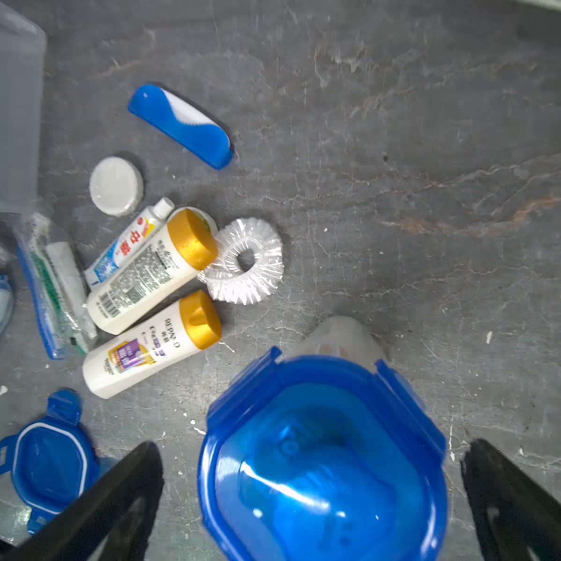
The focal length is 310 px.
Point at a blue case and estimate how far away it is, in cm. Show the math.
Location: (158, 106)
Endpoints: (136, 91), (232, 156)
Size in pixels = √((232 - 136)² + (156 - 91)²) = 116 px
True size ≈ 9.8 cm
Depth = focal length · true size / size in pixels = 310 · 9.8 / 116 = 26.2 cm
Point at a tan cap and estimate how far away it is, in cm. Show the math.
Location: (202, 322)
Endpoints: (190, 295), (211, 345)
Size in pixels = √((211 - 190)² + (345 - 295)²) = 54 px
True size ≈ 4.1 cm
Depth = focal length · true size / size in pixels = 310 · 4.1 / 54 = 23.5 cm
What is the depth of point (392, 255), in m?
0.24
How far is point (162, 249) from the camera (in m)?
0.23
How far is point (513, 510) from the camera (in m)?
0.07
